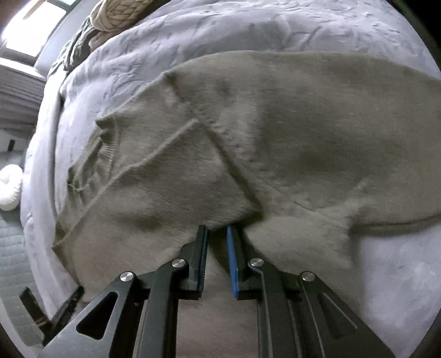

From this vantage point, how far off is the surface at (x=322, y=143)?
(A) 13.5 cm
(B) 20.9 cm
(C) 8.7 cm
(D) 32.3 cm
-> (C) 8.7 cm
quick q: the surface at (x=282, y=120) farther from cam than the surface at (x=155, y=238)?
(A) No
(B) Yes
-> (A) No
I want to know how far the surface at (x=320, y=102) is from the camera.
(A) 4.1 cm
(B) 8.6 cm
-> (B) 8.6 cm
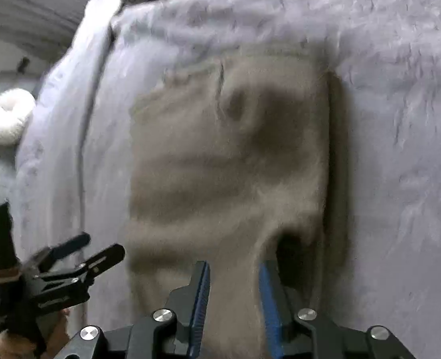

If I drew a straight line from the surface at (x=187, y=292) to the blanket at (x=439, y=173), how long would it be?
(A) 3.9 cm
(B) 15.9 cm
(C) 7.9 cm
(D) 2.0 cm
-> (B) 15.9 cm
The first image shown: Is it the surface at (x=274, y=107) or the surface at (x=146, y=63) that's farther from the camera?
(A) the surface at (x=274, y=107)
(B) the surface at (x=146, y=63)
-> (B) the surface at (x=146, y=63)
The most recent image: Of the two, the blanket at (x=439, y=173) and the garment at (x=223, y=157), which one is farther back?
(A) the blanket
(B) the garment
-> (B) the garment
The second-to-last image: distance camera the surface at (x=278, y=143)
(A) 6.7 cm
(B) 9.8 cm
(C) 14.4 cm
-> (B) 9.8 cm
